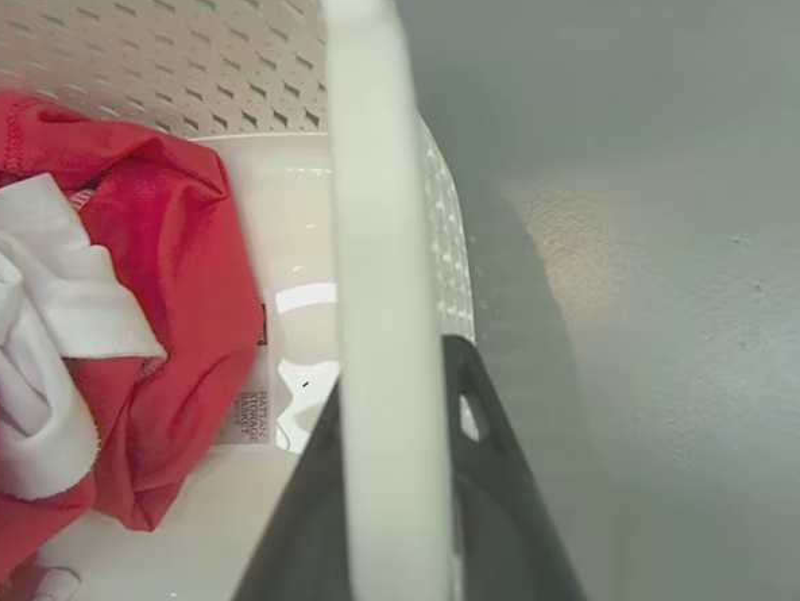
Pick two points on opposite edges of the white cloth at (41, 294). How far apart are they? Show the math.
True size ≈ 8.3 cm
Edge pixels: (9, 187), (93, 462)
Size in pixels = √((93 − 9)² + (462 − 187)²) = 288 px
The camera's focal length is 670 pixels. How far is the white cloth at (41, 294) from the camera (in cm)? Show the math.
Depth = focal length × true size / size in pixels = 670 × 8.3 / 288 = 19.3 cm
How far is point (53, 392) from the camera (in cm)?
18.3
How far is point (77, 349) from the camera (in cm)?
19.0
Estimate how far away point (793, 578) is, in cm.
19.5
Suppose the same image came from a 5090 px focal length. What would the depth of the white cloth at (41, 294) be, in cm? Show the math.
Depth = focal length × true size / size in pixels = 5090 × 8.3 / 288 = 146.7 cm
